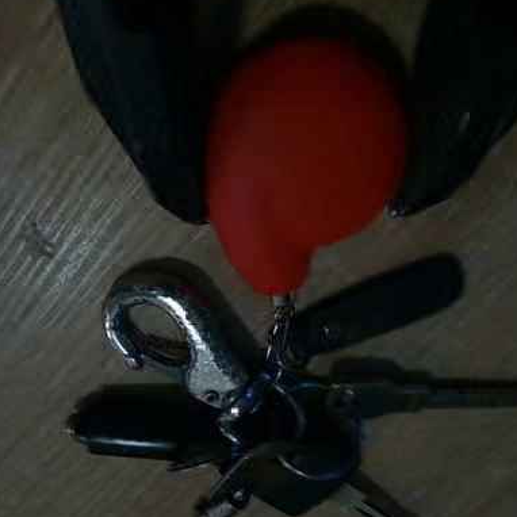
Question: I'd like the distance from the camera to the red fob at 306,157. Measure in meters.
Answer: About 0.091 meters from the camera.

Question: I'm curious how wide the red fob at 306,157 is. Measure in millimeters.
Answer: 43 millimeters, roughly.

